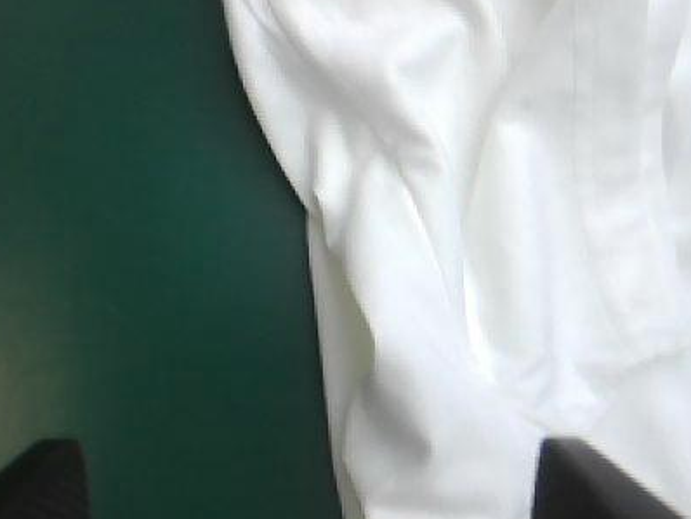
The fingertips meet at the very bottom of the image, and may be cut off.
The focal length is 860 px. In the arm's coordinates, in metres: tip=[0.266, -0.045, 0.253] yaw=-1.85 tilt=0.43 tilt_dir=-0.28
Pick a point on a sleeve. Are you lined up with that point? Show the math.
Sleeve: at (455, 63)
Spot straight below the gripper: (312, 397)
Offset right in the picture ≈ 0.052 m
Offset up in the picture ≈ 0.113 m
Picture right, in the arm's axes = (cos(yaw), sin(yaw)) = (cos(-1.85), sin(-1.85)) = (-0.276, -0.961)
Picture up, in the arm's axes = (-sin(yaw), cos(yaw)) = (0.961, -0.276)
Move = offset right × picture right + offset up × picture up = 0.052 × (-0.276, -0.961) + 0.113 × (0.961, -0.276) = (0.094, -0.081) m
New position = tip + move = (0.266, -0.045) + (0.094, -0.081) = (0.360, -0.126) m
Distance to move = √(0.094² + (-0.081)²) = 0.124 m
Lined up (within 0.02 m)? 0.124 ≥ 0.02, so no
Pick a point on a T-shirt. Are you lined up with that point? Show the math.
T-shirt: at (566, 125)
Spot straight below the gripper: (312, 397)
Offset right in the picture ≈ 0.086 m
Offset up in the picture ≈ 0.087 m
Picture right, in the arm's axes = (cos(yaw), sin(yaw)) = (cos(-1.85), sin(-1.85)) = (-0.276, -0.961)
Picture up, in the arm's axes = (-sin(yaw), cos(yaw)) = (0.961, -0.276)
Move = offset right × picture right + offset up × picture up = 0.086 × (-0.276, -0.961) + 0.087 × (0.961, -0.276) = (0.060, -0.107) m
New position = tip + move = (0.266, -0.045) + (0.060, -0.107) = (0.326, -0.152) m
Distance to move = √(0.060² + (-0.107)²) = 0.123 m
Lined up (within 0.02 m)? 0.123 ≥ 0.02, so no
